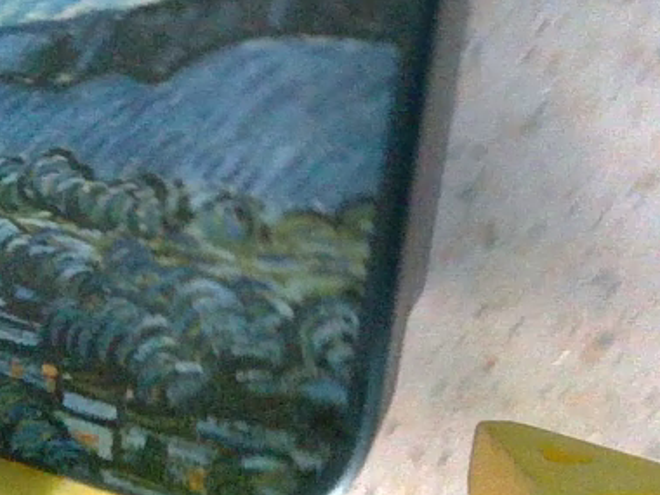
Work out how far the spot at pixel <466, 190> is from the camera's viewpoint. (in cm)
13.1 centimeters
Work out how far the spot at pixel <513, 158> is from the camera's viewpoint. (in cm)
12.8 centimeters
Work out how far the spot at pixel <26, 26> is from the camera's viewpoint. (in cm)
6.6 centimeters
